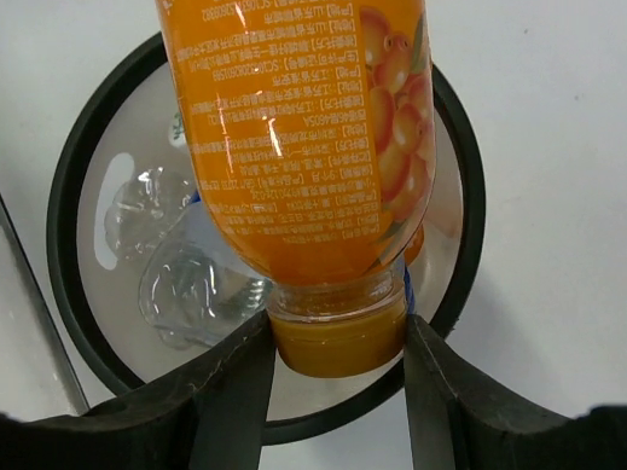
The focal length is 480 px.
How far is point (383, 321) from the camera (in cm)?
12.4
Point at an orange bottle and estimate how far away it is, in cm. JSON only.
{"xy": [302, 73], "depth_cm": 8.9}
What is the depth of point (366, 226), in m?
0.102
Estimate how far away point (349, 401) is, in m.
0.183
